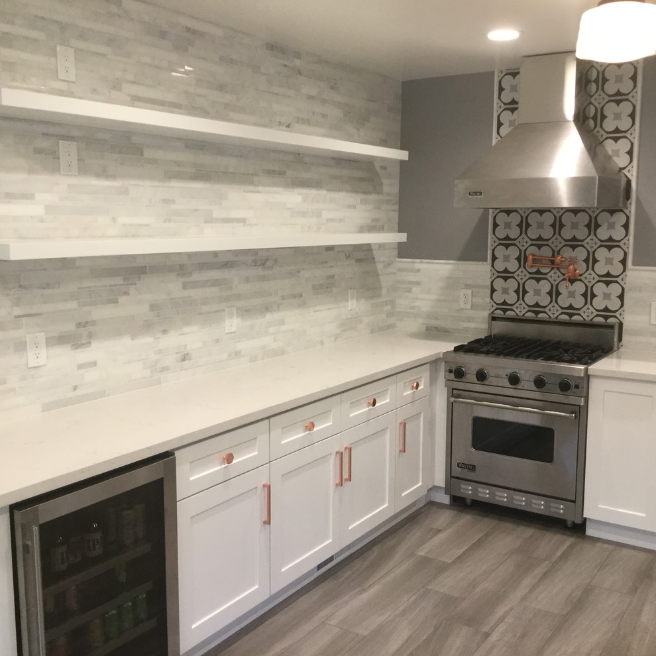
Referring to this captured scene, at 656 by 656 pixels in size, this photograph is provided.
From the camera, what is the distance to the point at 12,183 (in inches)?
93.8

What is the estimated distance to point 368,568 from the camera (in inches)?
127

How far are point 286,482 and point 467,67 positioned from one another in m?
2.54

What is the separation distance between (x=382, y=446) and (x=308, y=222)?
1205 millimetres

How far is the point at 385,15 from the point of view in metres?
2.98

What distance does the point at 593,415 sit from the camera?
11.3 feet

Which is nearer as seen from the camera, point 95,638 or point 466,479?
point 95,638

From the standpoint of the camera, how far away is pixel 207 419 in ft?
8.07

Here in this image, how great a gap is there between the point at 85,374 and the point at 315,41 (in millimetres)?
1870

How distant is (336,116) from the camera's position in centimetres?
386

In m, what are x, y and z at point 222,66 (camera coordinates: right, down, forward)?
(-0.46, -1.13, 3.13)

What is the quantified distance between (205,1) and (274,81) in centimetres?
68

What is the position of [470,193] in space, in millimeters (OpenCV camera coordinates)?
(710, -671, 3613)

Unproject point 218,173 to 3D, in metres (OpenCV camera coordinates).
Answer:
(-0.48, -0.68, 3.17)

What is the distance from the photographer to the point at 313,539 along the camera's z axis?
9.83ft

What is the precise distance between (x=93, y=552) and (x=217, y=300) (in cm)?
141

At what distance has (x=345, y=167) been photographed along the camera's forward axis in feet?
13.1

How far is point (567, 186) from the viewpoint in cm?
334

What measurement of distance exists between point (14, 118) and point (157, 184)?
64 centimetres

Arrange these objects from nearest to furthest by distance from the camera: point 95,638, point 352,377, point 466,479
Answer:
point 95,638
point 352,377
point 466,479

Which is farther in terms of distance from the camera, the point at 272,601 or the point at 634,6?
the point at 272,601

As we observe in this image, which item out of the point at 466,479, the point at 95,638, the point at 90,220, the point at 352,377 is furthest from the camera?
the point at 466,479

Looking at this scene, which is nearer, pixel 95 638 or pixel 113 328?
pixel 95 638
